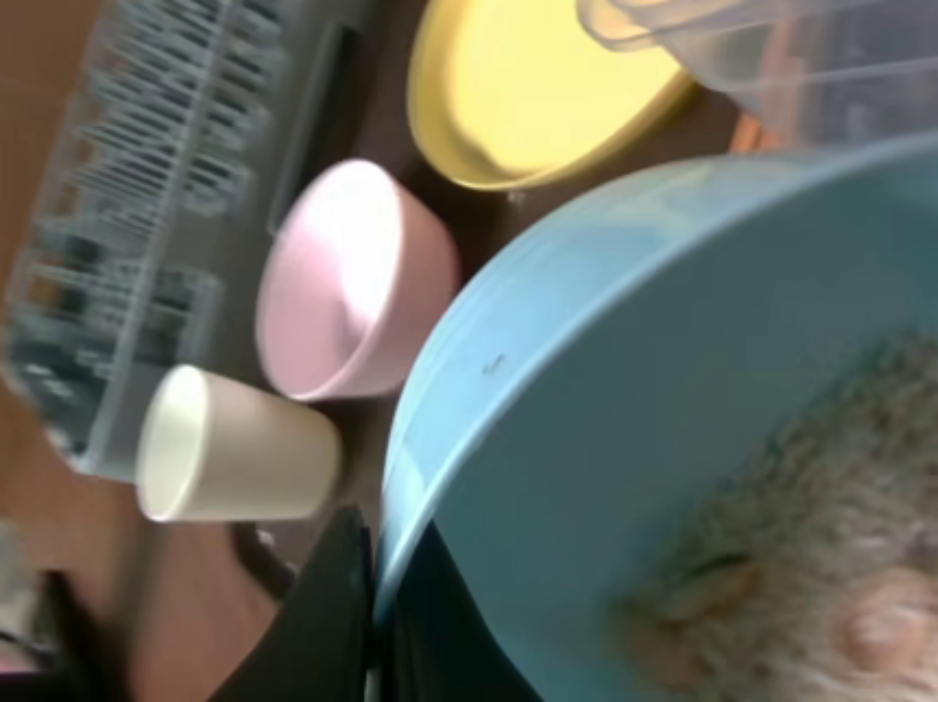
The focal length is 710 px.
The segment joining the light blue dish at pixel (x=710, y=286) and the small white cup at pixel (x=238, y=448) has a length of 10.0 in.
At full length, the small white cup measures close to 4.0 in.
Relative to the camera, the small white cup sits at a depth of 13.1 in.
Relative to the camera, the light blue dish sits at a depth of 4.8 in.
